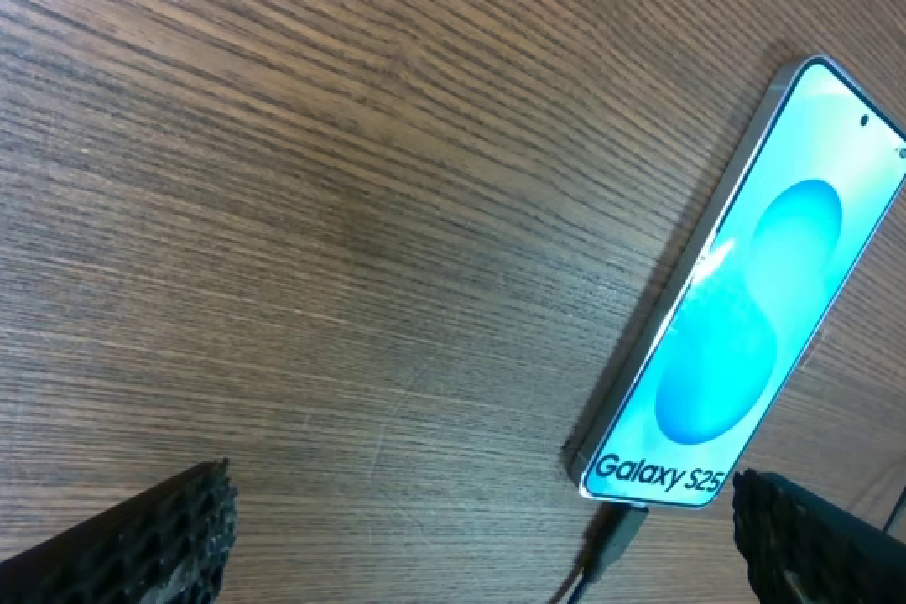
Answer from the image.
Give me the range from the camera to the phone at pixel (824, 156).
approx. 160 millimeters

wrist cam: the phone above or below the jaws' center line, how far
up: 41 millimeters

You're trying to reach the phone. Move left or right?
right

